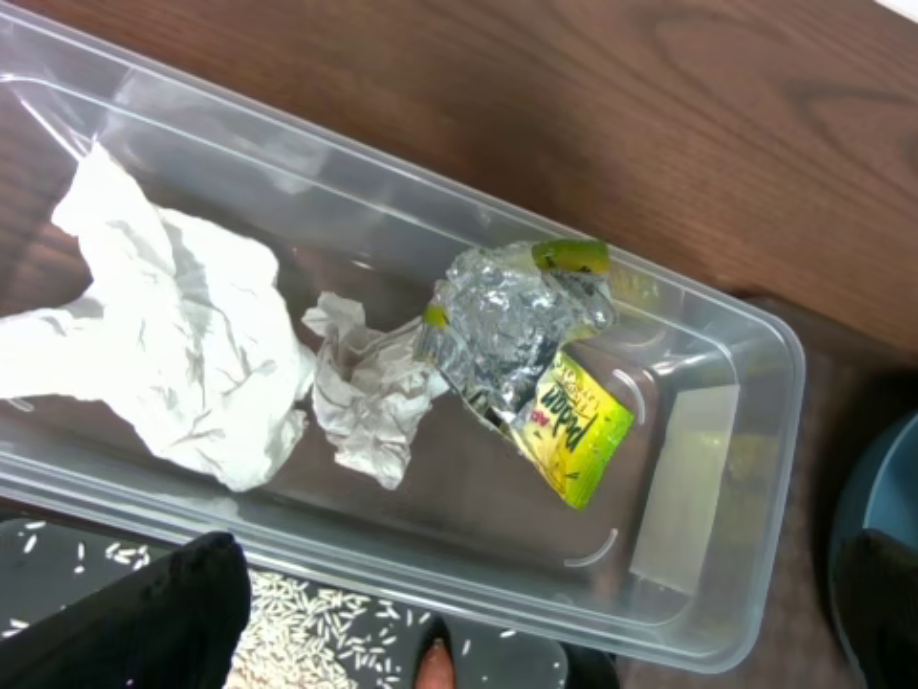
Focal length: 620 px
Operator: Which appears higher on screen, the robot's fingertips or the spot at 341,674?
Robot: The robot's fingertips are higher in the 2D image.
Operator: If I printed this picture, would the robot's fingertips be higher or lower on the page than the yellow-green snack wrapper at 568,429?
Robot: The robot's fingertips are lower in the picture.
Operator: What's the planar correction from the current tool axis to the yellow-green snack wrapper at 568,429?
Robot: Aligning the claw with the yellow-green snack wrapper at 568,429 in the gripper's frame takes 1.5 cm right and 9.4 cm down.
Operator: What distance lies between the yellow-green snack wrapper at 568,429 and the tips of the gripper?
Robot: Around 20.1 cm to the yellow-green snack wrapper at 568,429.
